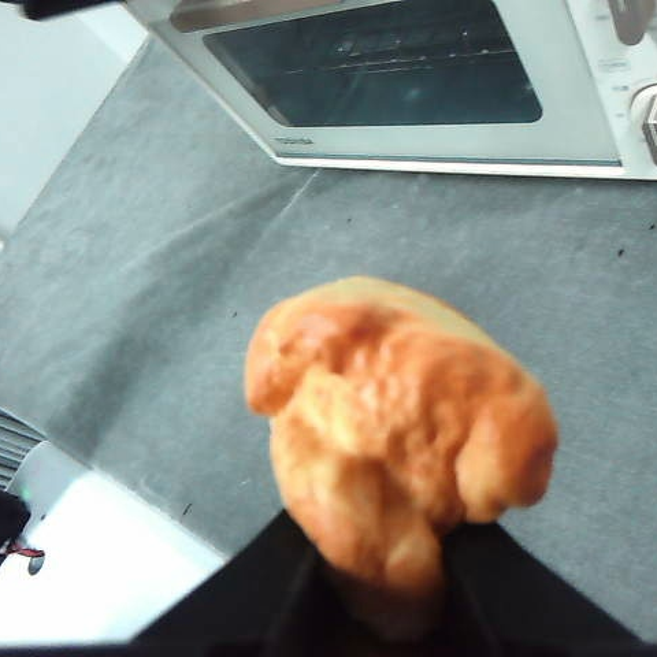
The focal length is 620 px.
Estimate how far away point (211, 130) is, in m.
0.673
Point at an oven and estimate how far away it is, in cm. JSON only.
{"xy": [478, 70], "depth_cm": 33.6}
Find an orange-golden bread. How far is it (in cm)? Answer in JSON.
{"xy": [389, 431], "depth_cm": 8.3}
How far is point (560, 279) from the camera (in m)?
0.368
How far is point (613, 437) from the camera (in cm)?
31.0
